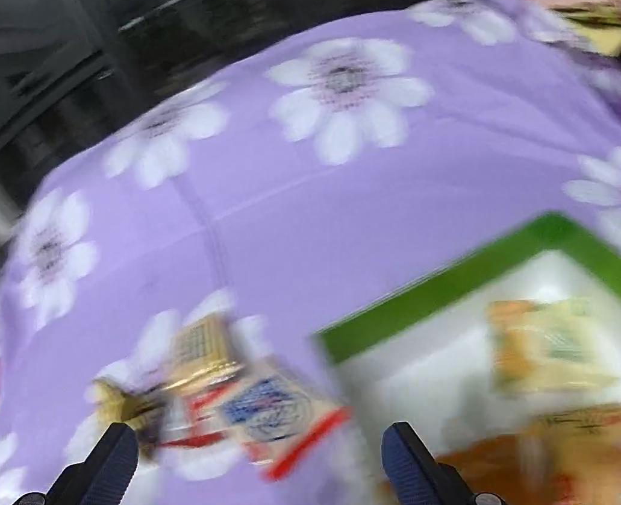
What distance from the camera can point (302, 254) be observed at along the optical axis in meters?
0.400

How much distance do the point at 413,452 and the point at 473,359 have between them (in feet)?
0.555

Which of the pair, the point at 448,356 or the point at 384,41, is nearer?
the point at 448,356

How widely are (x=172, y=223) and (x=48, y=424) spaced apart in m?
0.330

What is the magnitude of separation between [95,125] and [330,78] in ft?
2.949

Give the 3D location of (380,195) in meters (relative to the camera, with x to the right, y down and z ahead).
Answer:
(0.083, -0.069, 0.435)

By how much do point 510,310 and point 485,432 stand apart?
0.078 metres

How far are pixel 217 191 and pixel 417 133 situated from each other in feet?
0.961

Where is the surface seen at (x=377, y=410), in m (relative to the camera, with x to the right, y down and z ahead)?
(0.046, 0.102, 0.227)

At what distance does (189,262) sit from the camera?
47.0 cm

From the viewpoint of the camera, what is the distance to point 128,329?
411 millimetres

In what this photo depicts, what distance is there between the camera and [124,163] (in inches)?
21.30

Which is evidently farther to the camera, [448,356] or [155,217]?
[155,217]

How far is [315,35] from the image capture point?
582mm

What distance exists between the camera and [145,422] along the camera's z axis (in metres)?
0.252

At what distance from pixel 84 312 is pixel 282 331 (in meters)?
0.362

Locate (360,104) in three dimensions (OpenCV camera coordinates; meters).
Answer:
(0.076, -0.217, 0.511)

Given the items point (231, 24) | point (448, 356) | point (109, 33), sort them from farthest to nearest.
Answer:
1. point (231, 24)
2. point (109, 33)
3. point (448, 356)

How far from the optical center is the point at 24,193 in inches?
42.39

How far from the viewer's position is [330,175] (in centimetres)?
50.0

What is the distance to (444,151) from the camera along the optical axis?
1.499 feet

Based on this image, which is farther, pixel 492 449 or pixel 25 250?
pixel 25 250

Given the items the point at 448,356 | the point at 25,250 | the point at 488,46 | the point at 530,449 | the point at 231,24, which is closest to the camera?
the point at 530,449
